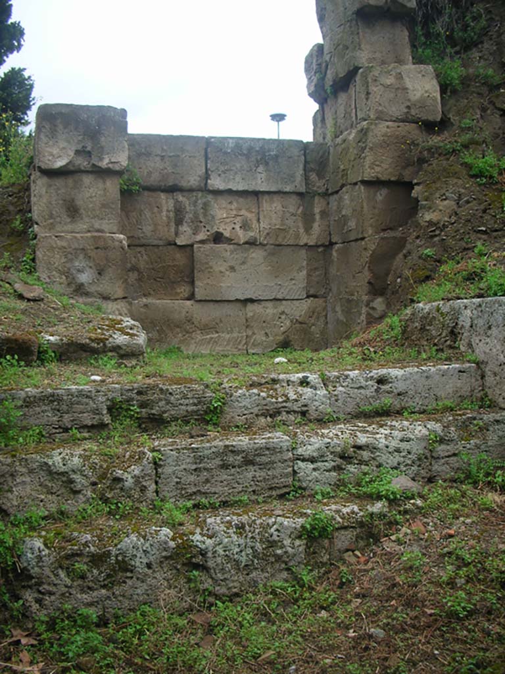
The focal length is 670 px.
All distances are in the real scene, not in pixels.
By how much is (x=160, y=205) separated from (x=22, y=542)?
5.07 meters

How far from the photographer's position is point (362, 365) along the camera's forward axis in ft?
18.9

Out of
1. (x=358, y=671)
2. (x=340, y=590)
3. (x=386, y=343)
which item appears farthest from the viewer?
(x=386, y=343)

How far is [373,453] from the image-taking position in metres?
4.84

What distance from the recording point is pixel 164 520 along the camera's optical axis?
4.16 meters

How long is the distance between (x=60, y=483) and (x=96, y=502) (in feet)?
0.83

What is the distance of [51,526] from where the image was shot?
4.05 m

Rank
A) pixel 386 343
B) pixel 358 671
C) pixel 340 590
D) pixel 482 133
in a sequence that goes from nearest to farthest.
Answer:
pixel 358 671, pixel 340 590, pixel 386 343, pixel 482 133

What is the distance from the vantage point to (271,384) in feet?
17.1

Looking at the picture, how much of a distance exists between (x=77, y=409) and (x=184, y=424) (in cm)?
77

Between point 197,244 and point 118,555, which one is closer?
point 118,555

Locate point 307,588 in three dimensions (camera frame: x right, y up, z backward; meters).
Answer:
(0.34, -1.54, -4.11)

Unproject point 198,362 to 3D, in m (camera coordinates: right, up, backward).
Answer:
(-0.56, -0.27, -6.91)

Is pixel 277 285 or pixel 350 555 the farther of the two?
pixel 277 285

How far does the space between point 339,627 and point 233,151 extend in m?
5.98

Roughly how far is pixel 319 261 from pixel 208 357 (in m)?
2.04

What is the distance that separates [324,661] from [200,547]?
98cm

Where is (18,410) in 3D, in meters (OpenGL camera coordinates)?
(-1.58, -0.49, -4.50)

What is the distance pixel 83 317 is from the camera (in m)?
6.51

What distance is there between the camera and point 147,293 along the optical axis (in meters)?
8.12

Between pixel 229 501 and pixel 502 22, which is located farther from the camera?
pixel 502 22

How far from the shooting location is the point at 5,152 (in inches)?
366

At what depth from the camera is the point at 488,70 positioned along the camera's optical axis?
834cm
